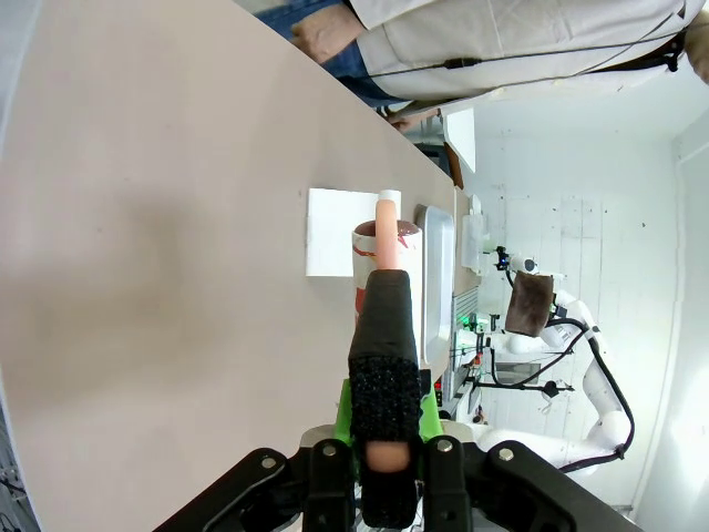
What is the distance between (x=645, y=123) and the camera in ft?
9.025

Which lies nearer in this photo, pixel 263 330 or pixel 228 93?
pixel 228 93

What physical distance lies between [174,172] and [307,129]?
210 mm

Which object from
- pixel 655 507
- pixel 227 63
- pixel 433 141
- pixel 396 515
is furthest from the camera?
pixel 655 507

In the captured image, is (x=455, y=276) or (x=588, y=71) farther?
(x=455, y=276)

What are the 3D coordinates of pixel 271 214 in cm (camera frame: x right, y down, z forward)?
(-8.4, -5.8, 39.9)

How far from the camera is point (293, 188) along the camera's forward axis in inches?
16.99

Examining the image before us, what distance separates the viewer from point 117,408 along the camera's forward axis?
0.781ft

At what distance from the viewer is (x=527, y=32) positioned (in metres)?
0.540

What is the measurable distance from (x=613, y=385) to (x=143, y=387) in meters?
1.184

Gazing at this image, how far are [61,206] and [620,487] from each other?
4.744 m

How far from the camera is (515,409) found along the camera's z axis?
142.47 inches

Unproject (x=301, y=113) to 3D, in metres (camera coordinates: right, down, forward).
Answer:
(-0.061, -0.183, 0.438)

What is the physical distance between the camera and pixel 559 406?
3.420m

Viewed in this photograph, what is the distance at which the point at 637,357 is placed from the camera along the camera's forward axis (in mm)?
3114

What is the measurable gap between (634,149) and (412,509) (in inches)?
165.47

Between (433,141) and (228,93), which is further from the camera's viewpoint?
(433,141)

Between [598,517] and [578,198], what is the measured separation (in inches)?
157.55

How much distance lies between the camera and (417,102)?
0.778 metres

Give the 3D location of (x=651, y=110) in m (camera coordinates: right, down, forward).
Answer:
(2.457, -1.336, 2.485)

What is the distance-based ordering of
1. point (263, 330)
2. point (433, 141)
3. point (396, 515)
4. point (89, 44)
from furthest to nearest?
point (433, 141)
point (263, 330)
point (89, 44)
point (396, 515)

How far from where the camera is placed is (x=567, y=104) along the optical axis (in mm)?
2914

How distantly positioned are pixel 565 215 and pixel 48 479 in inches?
158.43
